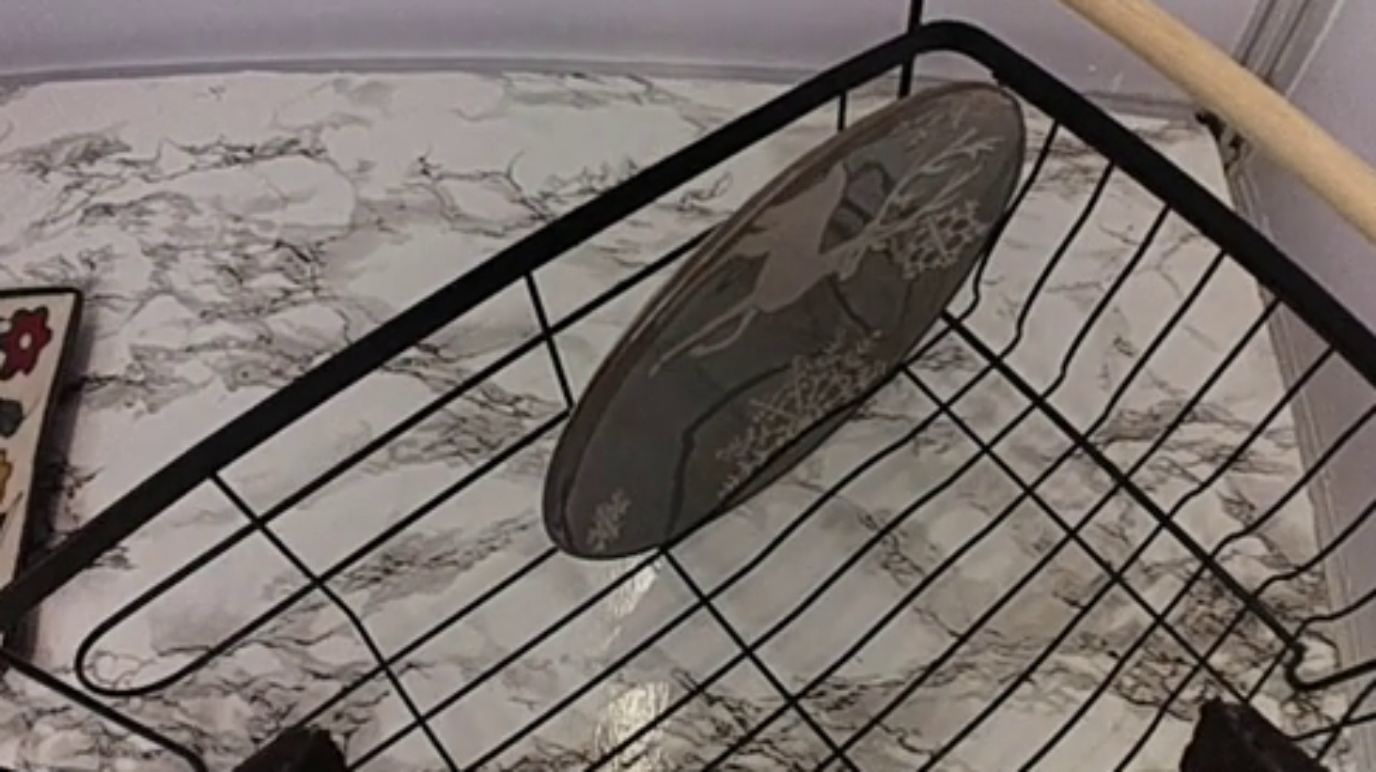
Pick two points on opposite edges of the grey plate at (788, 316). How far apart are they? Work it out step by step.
Real size ≈ 20.8 cm
Opposite edges: (559, 548), (1014, 93)
Size in the image = √((1014 - 559)² + (548 - 93)²) = 643 px
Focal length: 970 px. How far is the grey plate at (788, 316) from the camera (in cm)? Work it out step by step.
Depth = focal length × real size / size in the image = 970 × 20.8 / 643 = 31.4 cm
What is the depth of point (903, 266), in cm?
35.4
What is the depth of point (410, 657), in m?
0.361
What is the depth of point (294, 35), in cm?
55.6
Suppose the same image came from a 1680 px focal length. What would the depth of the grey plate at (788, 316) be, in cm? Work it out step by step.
Depth = focal length × real size / size in the image = 1680 × 20.8 / 643 = 54.3 cm
